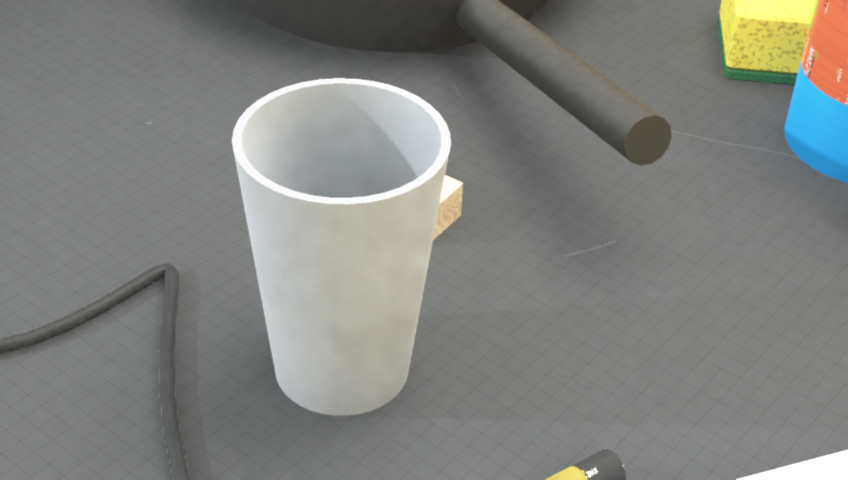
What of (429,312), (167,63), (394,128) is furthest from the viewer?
(167,63)

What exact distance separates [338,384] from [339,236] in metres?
0.08

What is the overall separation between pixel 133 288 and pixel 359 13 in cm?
20.3

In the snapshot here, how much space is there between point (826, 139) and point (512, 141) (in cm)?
14.7

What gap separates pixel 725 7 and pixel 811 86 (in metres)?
0.11

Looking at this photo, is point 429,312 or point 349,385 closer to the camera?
point 349,385

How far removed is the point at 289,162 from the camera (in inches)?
19.98

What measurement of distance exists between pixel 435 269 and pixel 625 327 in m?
0.09

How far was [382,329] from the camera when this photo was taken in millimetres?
493

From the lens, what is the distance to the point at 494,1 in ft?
2.21

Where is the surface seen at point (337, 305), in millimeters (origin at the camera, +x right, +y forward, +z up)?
(-30, 477, -23)

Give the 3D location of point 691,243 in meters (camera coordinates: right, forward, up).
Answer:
(0.118, 0.610, -0.002)

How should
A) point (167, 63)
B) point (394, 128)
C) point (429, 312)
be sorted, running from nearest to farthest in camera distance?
point (394, 128)
point (429, 312)
point (167, 63)

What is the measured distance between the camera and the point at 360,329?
0.49 meters

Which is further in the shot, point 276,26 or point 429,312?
point 276,26

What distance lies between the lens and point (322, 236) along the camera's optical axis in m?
0.45

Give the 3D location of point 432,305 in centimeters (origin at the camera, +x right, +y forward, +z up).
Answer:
(0.4, 57.1, -2.7)

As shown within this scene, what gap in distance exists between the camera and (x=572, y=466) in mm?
489

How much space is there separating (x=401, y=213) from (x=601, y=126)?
0.14 metres

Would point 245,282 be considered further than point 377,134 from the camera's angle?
Yes

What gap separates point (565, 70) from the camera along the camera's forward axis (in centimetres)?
59.9

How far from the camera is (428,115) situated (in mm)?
486

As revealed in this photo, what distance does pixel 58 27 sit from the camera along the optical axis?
2.400 ft
